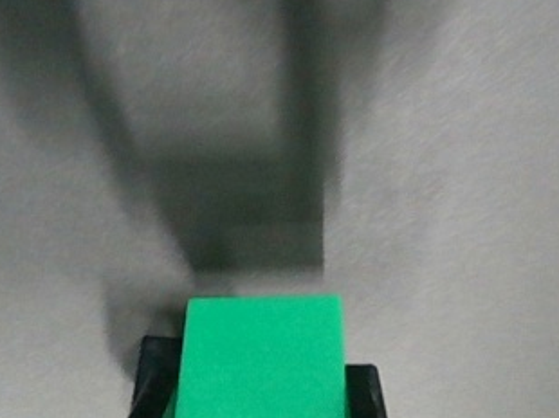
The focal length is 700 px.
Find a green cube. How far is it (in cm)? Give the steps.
Location: (264, 404)
Endpoints: (176, 402), (346, 399)
Apparent size = sqrt((346 - 176)^2 + (402 - 399)^2) = 170 px
Actual size ≈ 3.4 cm
Distance = focal length * actual size / apparent size = 700 * 3.4 / 170 = 14.0 cm
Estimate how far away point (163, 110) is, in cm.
14.6
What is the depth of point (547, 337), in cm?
20.9
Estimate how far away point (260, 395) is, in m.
0.142
